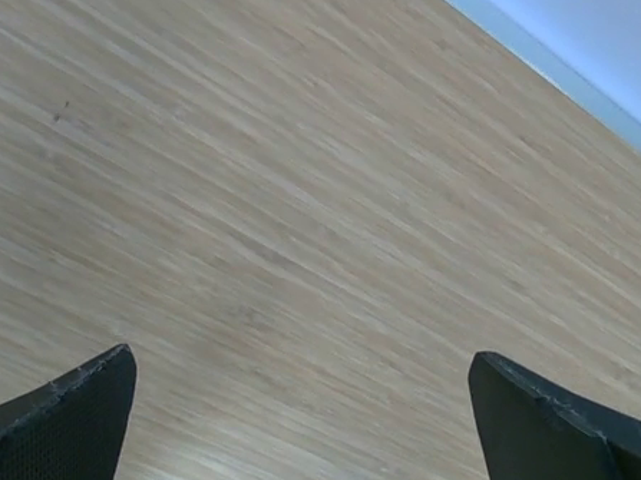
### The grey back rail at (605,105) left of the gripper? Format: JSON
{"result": false}

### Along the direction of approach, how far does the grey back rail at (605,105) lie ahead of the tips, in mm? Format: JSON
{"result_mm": 285}

